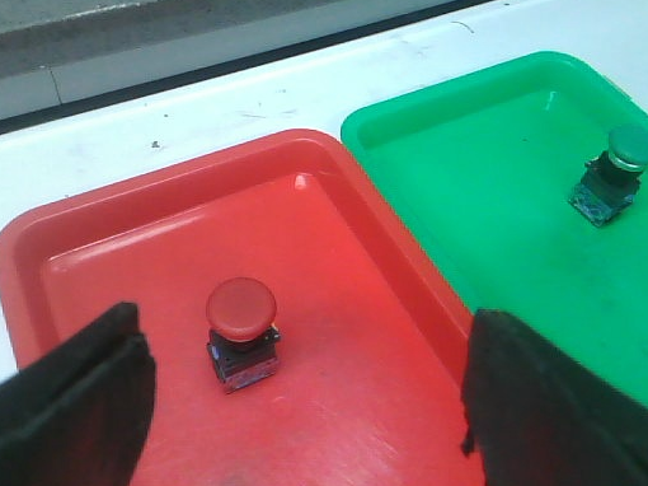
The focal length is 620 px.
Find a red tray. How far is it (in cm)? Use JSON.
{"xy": [337, 448], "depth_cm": 36.9}
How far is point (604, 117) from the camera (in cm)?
56.7
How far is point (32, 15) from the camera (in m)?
0.462
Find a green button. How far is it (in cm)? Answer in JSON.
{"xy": [634, 143], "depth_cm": 47.5}
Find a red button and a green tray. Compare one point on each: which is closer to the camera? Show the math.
Red button: at (242, 308), depth ~ 33.8 cm
Green tray: at (475, 155), depth ~ 53.5 cm
Depths: 33.8 < 53.5
Closer to the camera: red button
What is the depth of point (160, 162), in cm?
50.8
